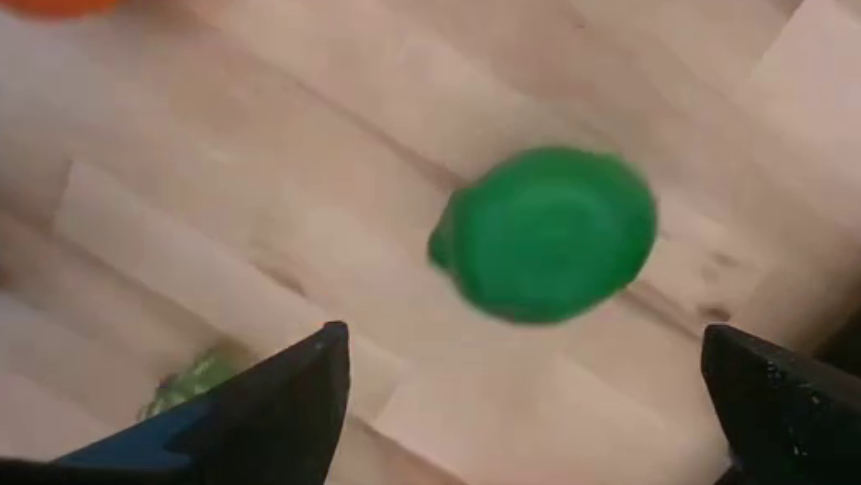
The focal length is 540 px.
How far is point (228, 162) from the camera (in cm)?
25.1
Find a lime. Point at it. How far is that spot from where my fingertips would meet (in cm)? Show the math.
Where the fingertips would meet: at (535, 344), depth ≈ 10.9 cm
Lime: at (547, 232), depth ≈ 18.7 cm
Forward = object depth - fingertip depth = 18.7 - 10.9 = 7.8 cm
Right of the fingertips ≈ 1.1 cm
Down from the fingertips ≈ -2.5 cm
Distance = √(forward² + right² + down²) = √(7.8² + 1.1² + (-2.5)²) = 8.3 cm
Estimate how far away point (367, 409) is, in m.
0.286
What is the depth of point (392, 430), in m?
0.289
